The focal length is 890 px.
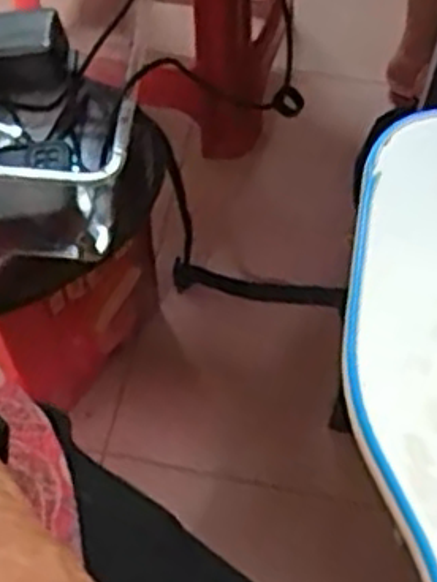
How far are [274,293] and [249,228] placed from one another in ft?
1.23

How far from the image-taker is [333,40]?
166.8 centimetres

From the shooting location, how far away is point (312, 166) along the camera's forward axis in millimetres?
1377

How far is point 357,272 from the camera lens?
36.8cm

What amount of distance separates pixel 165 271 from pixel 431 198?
0.73m

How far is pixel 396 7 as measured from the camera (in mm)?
1537

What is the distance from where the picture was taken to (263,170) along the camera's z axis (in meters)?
1.41

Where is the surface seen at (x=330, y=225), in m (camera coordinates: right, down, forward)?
(0.176, -0.105, 1.418)

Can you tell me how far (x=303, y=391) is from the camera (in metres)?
1.05

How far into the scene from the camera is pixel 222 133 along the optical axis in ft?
3.78

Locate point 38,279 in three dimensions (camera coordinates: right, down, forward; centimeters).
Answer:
(-14.9, -1.0, 74.1)

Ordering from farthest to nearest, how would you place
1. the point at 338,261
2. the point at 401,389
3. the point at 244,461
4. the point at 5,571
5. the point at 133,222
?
the point at 338,261
the point at 244,461
the point at 133,222
the point at 401,389
the point at 5,571

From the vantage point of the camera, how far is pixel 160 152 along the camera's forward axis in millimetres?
891

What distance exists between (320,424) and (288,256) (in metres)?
0.48

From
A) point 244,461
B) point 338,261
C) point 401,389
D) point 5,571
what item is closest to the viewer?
point 5,571

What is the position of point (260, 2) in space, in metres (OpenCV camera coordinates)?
(0.067, -0.455, 1.375)

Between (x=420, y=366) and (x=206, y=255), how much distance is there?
877 millimetres

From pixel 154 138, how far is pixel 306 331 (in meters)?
0.33

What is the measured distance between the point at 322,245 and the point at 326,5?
485 mm

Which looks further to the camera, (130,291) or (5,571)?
(130,291)

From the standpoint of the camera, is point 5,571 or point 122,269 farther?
point 122,269

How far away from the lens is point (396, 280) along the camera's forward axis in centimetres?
36.1

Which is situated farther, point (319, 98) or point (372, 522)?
point (319, 98)
